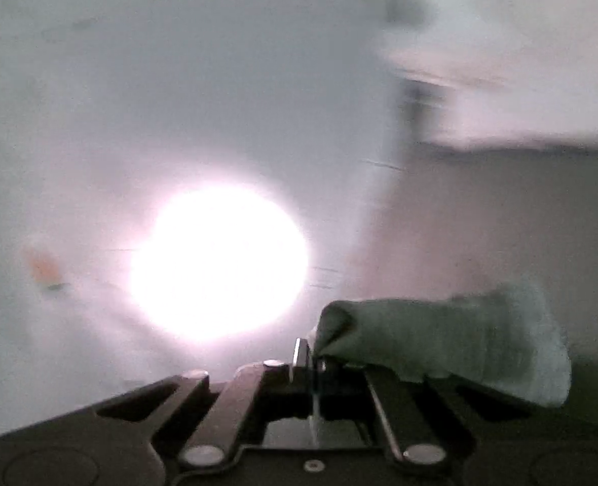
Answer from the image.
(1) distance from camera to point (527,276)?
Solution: ~10.7 inches
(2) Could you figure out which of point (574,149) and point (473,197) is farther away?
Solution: Point (473,197)
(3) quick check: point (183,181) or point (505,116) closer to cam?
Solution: Point (505,116)
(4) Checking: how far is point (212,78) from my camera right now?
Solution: ~15.7 inches
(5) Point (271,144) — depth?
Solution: ~17.4 inches
